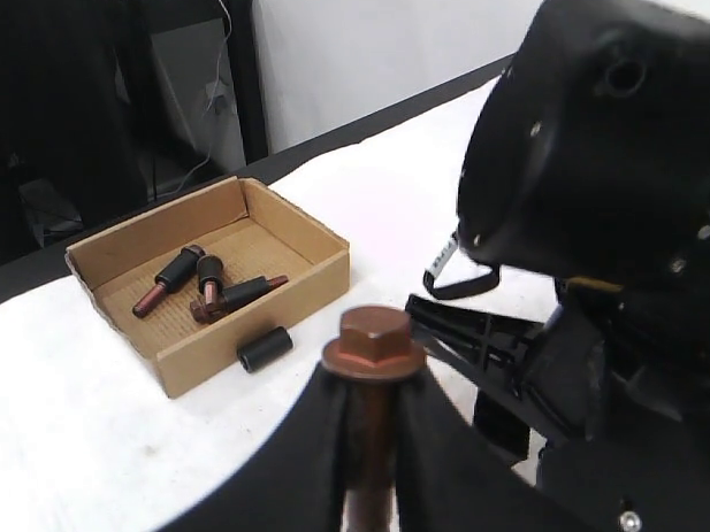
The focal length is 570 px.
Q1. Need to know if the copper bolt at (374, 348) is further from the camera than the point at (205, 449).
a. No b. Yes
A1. a

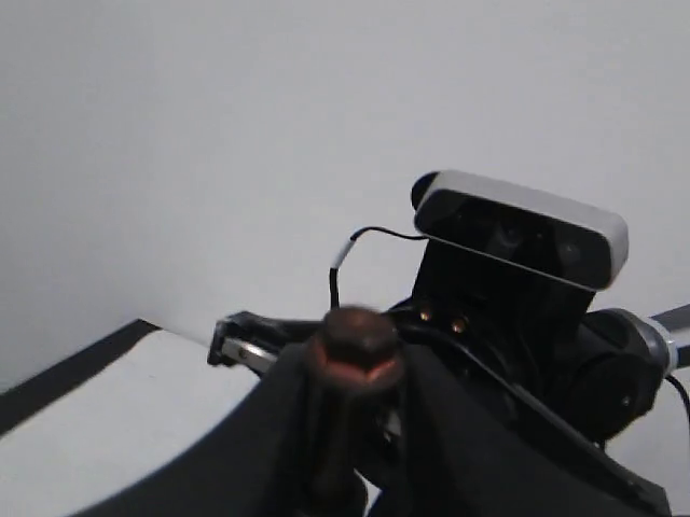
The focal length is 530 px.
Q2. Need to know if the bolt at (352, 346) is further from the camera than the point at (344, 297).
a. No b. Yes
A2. a

